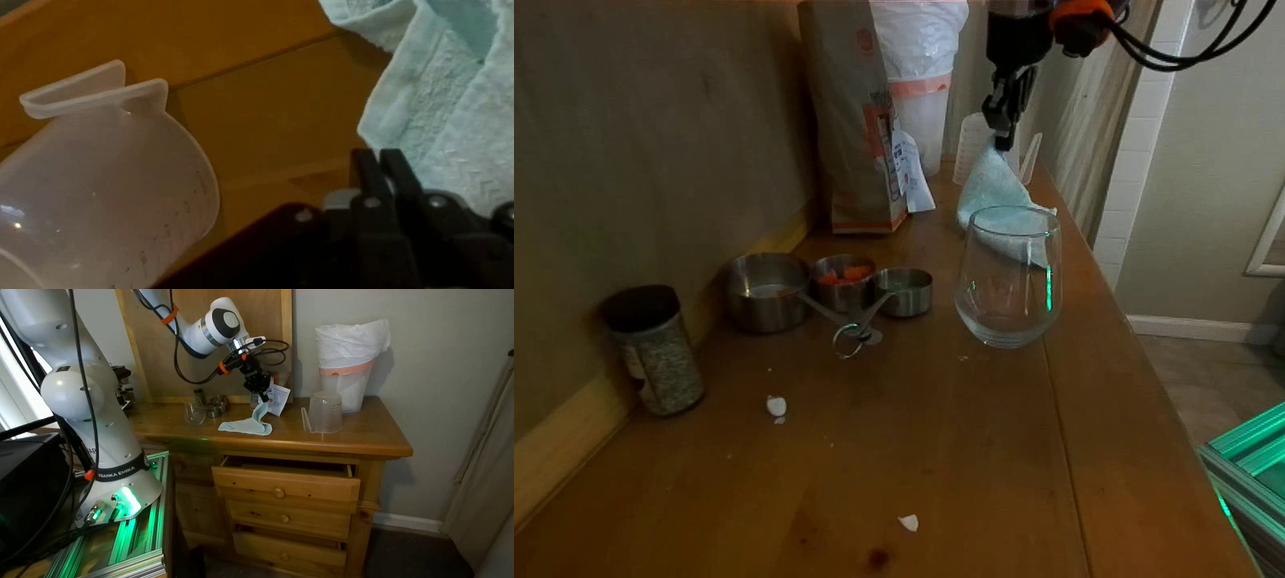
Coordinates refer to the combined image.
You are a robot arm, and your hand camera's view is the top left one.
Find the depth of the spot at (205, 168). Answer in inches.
13.3
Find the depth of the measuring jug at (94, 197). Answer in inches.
11.2
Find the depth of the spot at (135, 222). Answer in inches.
11.6
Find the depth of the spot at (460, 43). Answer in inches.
8.3
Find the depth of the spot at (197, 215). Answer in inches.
13.1
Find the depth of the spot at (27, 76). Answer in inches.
14.7
